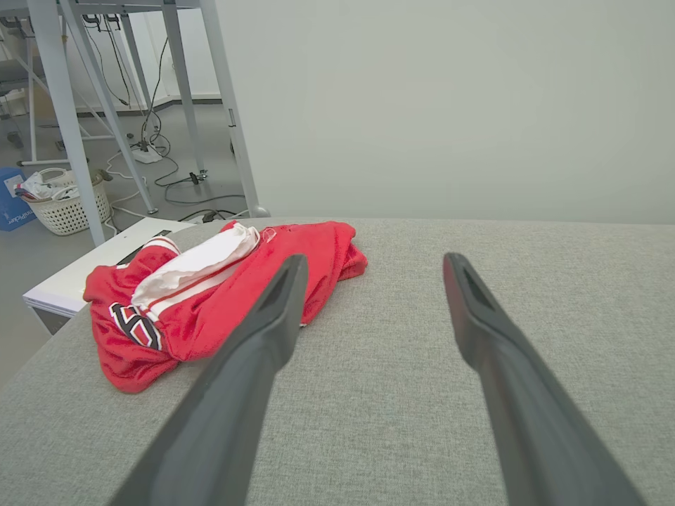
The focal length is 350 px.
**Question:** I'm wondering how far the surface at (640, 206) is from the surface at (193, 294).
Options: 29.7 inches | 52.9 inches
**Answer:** 29.7 inches

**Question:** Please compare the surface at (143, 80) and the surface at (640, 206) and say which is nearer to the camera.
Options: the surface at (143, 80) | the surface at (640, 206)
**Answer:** the surface at (640, 206)

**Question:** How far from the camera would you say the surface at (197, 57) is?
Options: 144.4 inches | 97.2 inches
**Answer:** 97.2 inches

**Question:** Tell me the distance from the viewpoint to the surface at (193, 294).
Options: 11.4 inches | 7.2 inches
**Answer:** 11.4 inches

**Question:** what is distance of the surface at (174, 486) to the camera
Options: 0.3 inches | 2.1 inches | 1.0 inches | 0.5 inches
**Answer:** 2.1 inches

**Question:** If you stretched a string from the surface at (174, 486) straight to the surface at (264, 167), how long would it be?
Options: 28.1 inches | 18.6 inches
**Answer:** 28.1 inches

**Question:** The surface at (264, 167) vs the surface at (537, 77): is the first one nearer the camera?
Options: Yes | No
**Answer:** No

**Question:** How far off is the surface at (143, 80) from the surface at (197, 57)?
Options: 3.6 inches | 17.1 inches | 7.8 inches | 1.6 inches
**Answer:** 17.1 inches

